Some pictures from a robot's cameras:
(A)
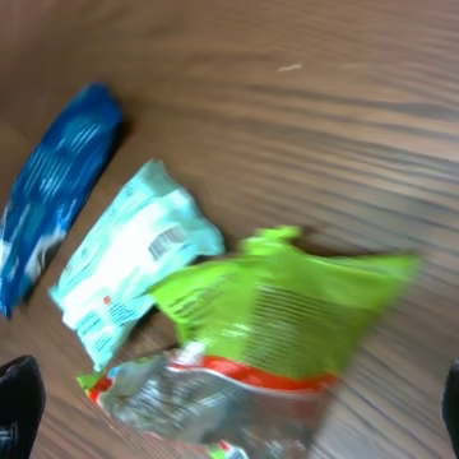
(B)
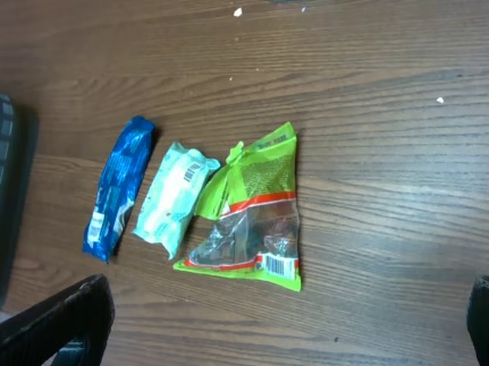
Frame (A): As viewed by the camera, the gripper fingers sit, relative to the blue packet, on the right.
